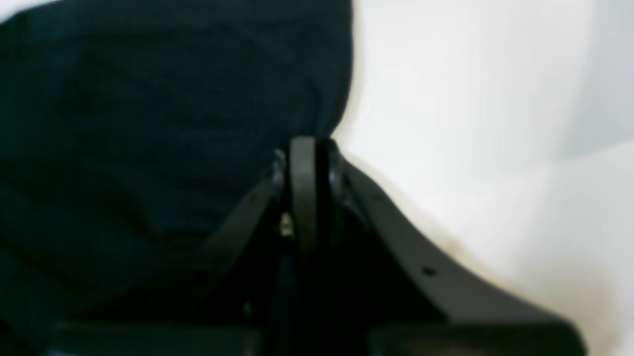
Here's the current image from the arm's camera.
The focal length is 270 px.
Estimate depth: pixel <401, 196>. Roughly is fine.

5 in.

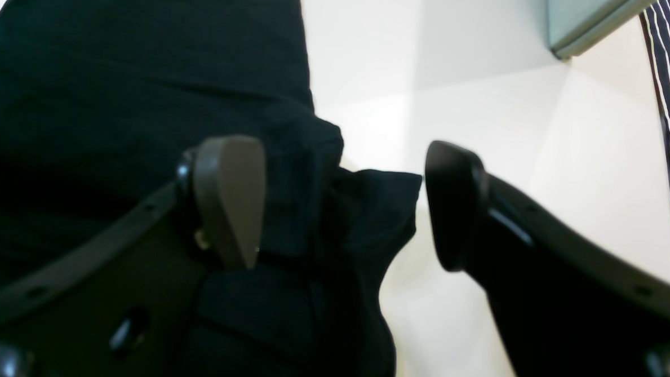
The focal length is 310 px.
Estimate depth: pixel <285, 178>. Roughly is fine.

7 in.

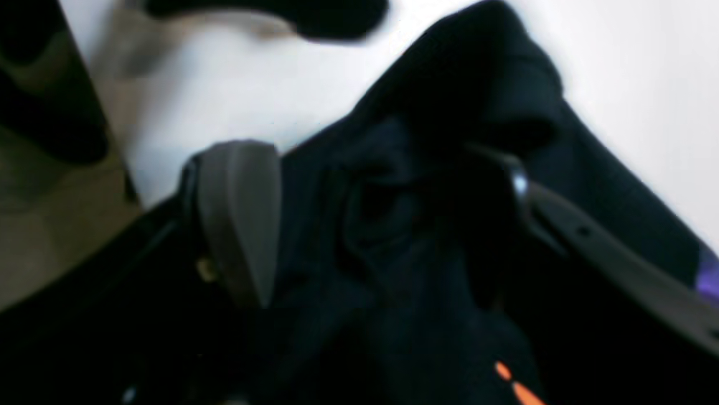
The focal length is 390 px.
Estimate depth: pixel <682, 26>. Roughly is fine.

9 in.

